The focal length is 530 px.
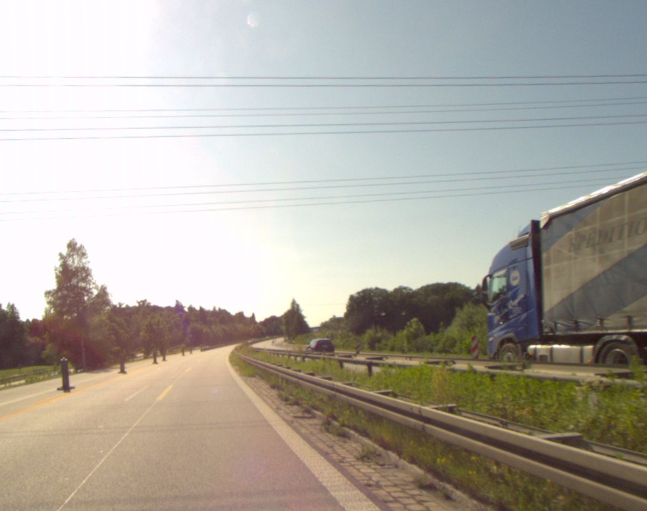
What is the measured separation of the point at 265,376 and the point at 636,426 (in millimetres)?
15779

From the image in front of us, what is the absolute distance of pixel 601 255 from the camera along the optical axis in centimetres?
1267

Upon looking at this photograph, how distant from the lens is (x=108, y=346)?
1929 inches

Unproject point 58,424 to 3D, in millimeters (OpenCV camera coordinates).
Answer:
(-5901, 3663, 10434)

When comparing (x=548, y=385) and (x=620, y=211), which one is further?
(x=620, y=211)

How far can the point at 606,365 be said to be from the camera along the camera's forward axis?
12.1 metres

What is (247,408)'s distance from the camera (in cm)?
1326

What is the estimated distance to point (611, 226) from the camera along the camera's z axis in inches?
475

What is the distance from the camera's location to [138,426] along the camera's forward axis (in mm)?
10104

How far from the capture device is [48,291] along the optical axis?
149ft

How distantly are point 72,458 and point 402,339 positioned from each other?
4632 centimetres

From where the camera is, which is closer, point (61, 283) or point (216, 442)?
point (216, 442)

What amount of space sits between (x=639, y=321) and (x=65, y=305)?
43.3 m

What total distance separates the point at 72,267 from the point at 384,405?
43.3 meters

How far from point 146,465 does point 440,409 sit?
157 inches

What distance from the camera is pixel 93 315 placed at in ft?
146

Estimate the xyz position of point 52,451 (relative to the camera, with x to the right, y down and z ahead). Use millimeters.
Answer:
(-4354, 3097, 7451)

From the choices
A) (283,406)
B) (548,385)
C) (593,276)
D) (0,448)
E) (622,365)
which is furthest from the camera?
(283,406)

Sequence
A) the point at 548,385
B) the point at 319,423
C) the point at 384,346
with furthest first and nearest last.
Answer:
the point at 384,346
the point at 319,423
the point at 548,385

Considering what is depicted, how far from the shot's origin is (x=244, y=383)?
2160cm

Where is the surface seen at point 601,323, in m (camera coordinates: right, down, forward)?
(5.30, 1.50, 12.16)

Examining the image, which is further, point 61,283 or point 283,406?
point 61,283

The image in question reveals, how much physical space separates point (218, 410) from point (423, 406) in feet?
23.1
